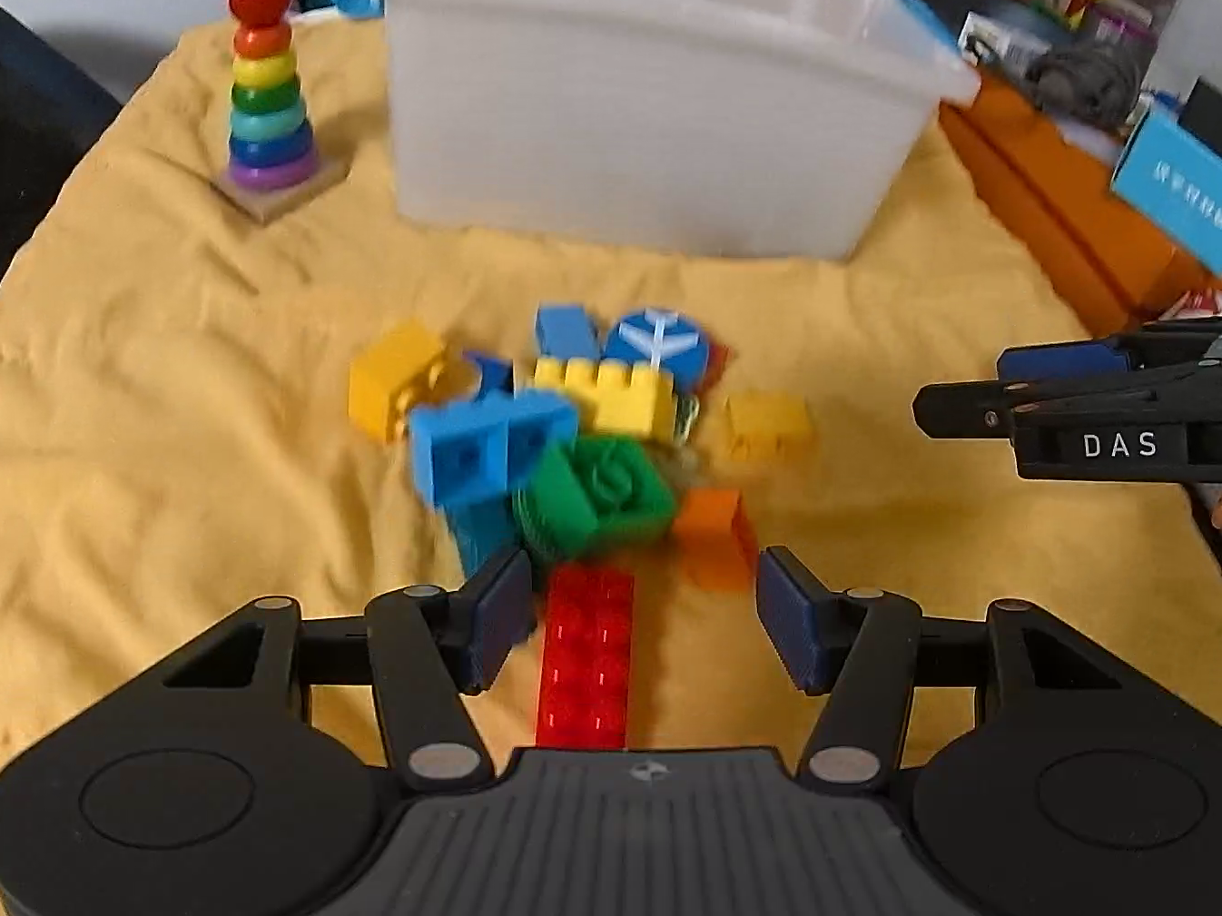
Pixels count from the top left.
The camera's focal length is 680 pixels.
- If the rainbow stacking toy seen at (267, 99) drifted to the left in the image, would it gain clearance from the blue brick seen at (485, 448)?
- Yes
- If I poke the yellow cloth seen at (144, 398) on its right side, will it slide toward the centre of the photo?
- No
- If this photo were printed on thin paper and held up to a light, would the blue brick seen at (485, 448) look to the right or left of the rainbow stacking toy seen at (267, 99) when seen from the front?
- Right
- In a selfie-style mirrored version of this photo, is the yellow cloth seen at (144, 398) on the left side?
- No
